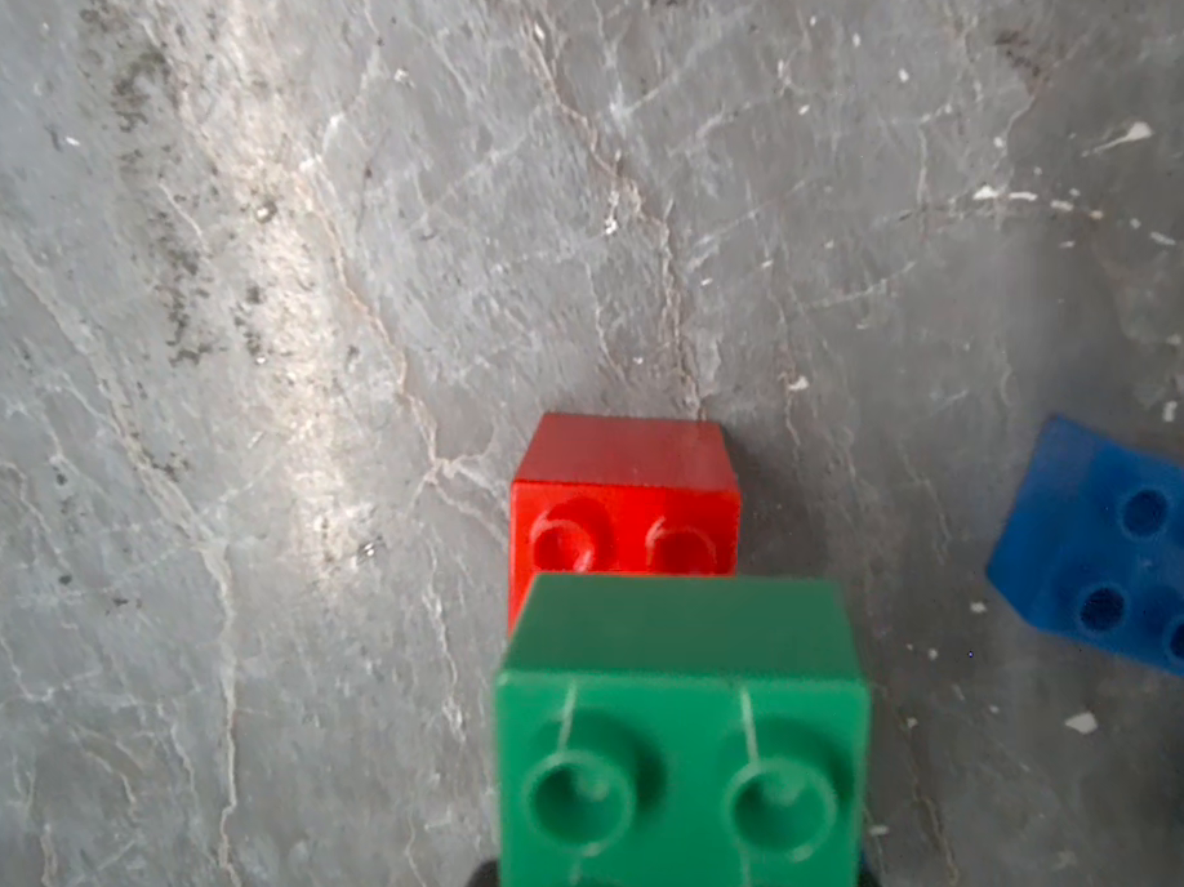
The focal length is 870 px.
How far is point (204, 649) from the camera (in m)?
0.163
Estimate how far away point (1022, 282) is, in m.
0.153
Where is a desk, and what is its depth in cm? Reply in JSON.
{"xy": [161, 304], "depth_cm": 15.0}
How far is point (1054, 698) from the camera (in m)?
0.170
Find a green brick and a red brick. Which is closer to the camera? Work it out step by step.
Green brick: pixel (679, 709), depth ≈ 6.9 cm
Red brick: pixel (626, 473), depth ≈ 12.5 cm
Depths: 6.9 < 12.5
Closer: green brick
